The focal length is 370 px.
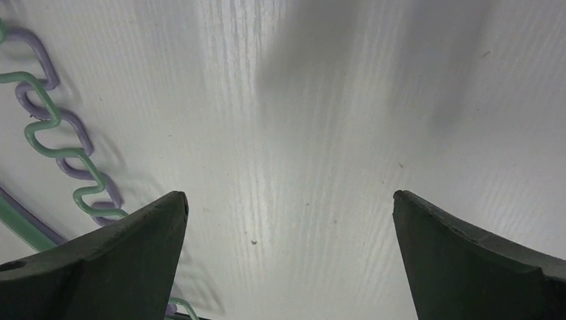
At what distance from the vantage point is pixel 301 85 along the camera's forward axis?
0.169m

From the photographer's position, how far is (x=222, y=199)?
23.0 cm

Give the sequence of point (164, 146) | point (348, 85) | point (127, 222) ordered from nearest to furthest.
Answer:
1. point (127, 222)
2. point (348, 85)
3. point (164, 146)

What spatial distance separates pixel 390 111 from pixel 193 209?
144 millimetres

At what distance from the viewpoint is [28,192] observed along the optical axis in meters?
0.271

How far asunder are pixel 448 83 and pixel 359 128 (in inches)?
1.75

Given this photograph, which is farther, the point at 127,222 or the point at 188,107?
the point at 188,107

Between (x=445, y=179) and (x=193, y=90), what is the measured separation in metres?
0.135

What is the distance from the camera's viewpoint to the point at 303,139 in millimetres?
187

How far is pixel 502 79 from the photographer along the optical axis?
146mm

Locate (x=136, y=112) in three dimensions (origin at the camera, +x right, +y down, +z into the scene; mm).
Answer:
(-80, -26, 200)

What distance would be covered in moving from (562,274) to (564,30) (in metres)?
0.109

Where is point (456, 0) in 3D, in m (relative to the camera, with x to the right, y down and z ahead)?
(0.064, -0.059, 0.132)

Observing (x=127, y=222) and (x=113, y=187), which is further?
(x=113, y=187)

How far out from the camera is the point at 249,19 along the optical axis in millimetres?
154

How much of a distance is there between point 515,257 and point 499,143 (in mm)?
102

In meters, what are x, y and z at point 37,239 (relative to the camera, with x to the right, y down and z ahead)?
(-0.188, 0.061, 0.283)

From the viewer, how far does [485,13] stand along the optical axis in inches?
5.21

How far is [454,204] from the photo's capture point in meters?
0.192

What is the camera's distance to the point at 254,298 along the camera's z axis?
296mm

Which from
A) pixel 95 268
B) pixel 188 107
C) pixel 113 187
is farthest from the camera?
pixel 113 187

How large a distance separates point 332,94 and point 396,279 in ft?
0.467
